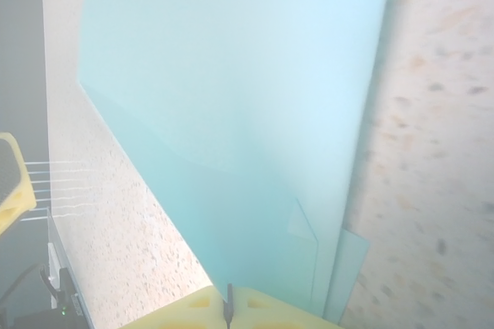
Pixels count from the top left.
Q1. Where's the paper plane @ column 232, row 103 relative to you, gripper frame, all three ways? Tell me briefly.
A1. Approximately 0.1 cm right, 5.1 cm up and 2.4 cm forward.

